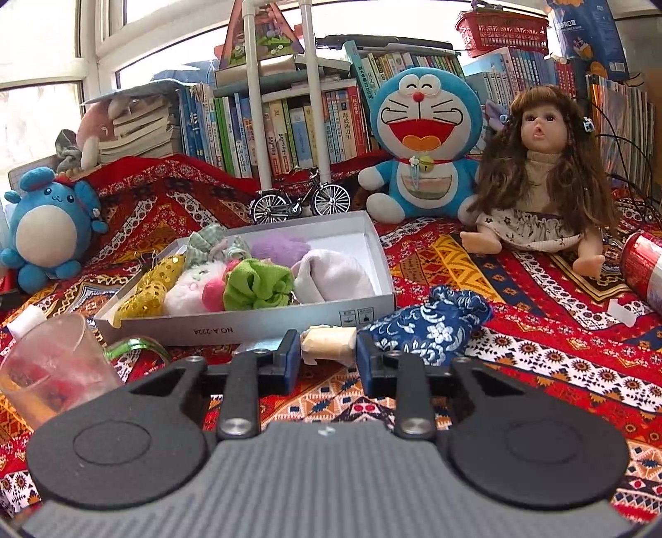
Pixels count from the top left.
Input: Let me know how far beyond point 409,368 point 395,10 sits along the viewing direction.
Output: approximately 18.7 in
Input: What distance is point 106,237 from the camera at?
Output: approximately 22.0 in
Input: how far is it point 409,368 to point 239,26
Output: approximately 28.1 in
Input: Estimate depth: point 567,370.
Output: approximately 6.5 in
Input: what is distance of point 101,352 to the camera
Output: approximately 5.1 in
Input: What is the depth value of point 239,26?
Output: approximately 19.7 in
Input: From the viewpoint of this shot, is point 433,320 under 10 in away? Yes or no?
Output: yes
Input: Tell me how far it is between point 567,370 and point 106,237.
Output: approximately 30.9 in
